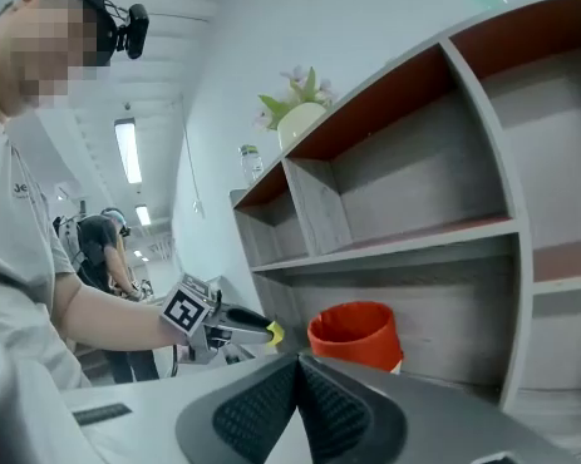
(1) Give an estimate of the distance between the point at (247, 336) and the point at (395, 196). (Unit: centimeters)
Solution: Approximately 37.0 centimeters.
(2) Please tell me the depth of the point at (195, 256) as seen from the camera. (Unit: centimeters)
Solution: Approximately 212.2 centimeters.
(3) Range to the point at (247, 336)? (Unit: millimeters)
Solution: Approximately 291 millimeters.
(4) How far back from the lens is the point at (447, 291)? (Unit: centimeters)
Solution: Approximately 26.6 centimeters.
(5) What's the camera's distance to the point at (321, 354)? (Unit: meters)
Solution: Approximately 0.301 meters.
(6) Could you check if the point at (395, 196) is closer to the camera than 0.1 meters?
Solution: No.
